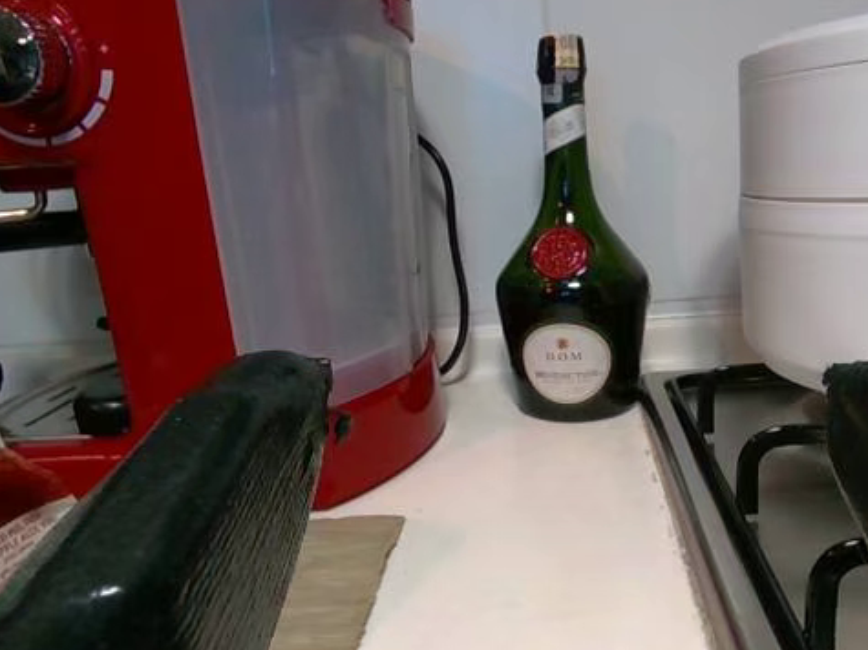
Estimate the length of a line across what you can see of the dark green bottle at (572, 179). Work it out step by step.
Actual size ≈ 24.2 cm
Opposite edges: (572, 35), (572, 419)
Size in the image = 419 - 35 = 384 px
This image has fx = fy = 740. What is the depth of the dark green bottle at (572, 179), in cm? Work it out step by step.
Distance = focal length × actual size / size in the image = 740 × 24.2 / 384 = 46.6 cm
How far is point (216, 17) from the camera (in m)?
0.334
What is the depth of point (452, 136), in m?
0.555
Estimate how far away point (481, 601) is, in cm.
29.3
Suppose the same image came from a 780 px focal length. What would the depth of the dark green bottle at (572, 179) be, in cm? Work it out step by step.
Distance = focal length × actual size / size in the image = 780 × 24.2 / 384 = 49.2 cm
